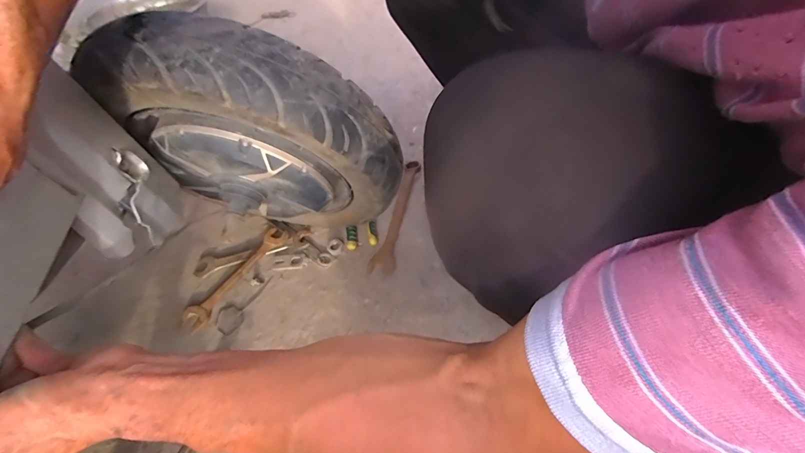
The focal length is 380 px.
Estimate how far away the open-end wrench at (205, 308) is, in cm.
59.4
